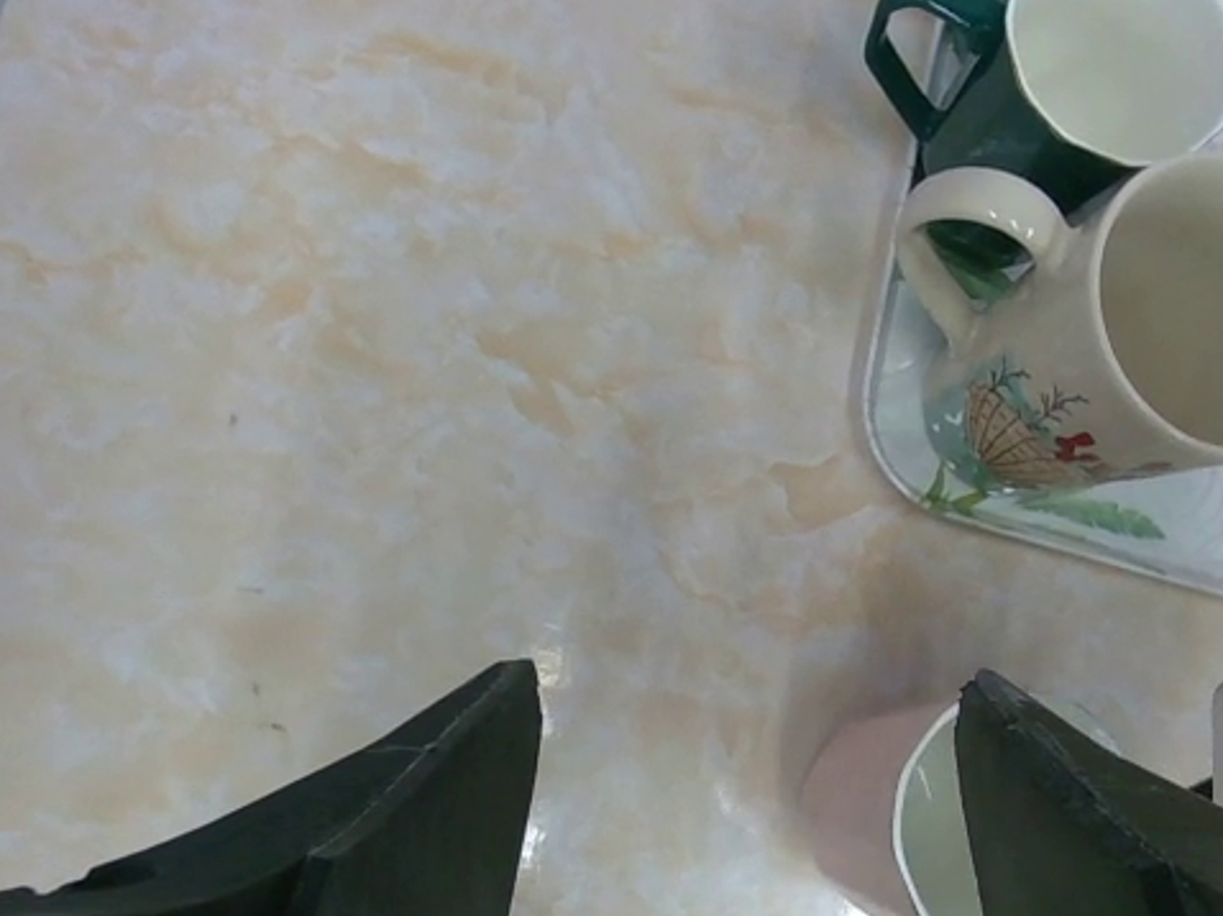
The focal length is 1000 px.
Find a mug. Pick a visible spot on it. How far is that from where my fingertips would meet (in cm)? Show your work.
Where the fingertips would meet: at (740, 696), depth: about 14.9 cm
Mug: at (1178, 333), depth: about 35.7 cm
Forward = object depth - fingertip depth = 35.7 - 14.9 = 20.8 cm
Right of the fingertips: about 15.8 cm
Down from the fingertips: about -10.3 cm
Distance = sqrt(forward^2 + right^2 + down^2) = sqrt(20.8^2 + 15.8^2 + (-10.3)^2) = 28.1 cm
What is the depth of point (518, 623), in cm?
37.0
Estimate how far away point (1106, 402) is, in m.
0.289
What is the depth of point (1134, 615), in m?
0.434
